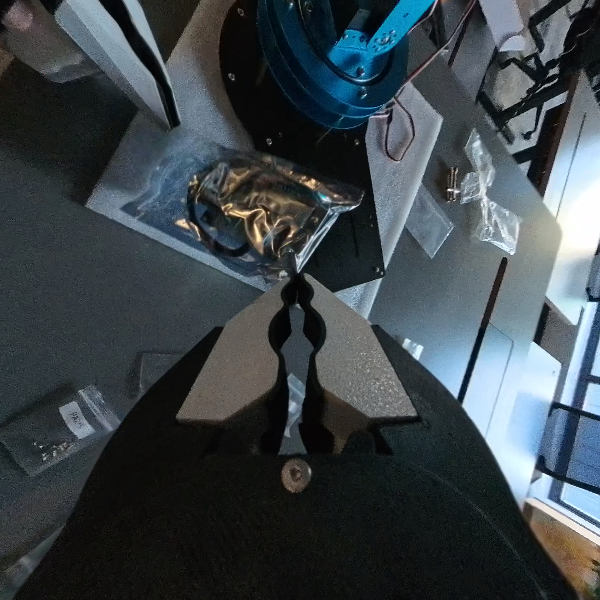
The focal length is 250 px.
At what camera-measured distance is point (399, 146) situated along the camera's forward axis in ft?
1.01

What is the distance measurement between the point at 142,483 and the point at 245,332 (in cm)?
5.0

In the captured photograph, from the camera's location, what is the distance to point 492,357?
0.43 meters

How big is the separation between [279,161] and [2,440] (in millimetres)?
267

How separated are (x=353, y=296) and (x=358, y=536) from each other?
26.0cm

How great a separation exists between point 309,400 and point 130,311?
191mm

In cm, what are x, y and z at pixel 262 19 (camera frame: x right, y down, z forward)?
(-2.7, -20.3, 18.3)

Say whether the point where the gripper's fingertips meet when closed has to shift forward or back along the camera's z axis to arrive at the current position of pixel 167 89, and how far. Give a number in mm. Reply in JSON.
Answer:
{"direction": "forward", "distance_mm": 22}

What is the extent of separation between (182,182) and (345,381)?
20.4cm

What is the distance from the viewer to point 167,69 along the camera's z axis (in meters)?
0.20

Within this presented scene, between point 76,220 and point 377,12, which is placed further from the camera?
point 76,220

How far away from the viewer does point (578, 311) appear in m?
1.54

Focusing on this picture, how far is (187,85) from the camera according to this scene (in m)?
0.21

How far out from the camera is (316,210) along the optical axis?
0.492ft

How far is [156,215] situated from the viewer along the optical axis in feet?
0.67

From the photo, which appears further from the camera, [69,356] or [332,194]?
[69,356]

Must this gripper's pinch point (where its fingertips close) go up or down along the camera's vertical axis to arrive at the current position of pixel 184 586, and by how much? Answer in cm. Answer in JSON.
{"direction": "down", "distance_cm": 5.6}

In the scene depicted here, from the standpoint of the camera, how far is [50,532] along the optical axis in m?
0.19

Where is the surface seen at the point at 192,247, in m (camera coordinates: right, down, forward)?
(-0.092, -0.045, 0.218)

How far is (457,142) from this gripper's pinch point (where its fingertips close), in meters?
0.38

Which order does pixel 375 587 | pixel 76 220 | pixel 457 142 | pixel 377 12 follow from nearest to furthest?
pixel 375 587, pixel 377 12, pixel 76 220, pixel 457 142

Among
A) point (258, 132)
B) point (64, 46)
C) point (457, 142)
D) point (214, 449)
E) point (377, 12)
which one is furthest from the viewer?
point (457, 142)

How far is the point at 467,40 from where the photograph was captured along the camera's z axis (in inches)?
35.24

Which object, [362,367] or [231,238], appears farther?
[231,238]

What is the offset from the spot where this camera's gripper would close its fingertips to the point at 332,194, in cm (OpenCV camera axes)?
(2.2, -5.1, 0.1)

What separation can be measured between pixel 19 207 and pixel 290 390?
26.0cm

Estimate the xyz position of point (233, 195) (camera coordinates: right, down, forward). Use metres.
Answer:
(-0.042, -0.066, 0.159)
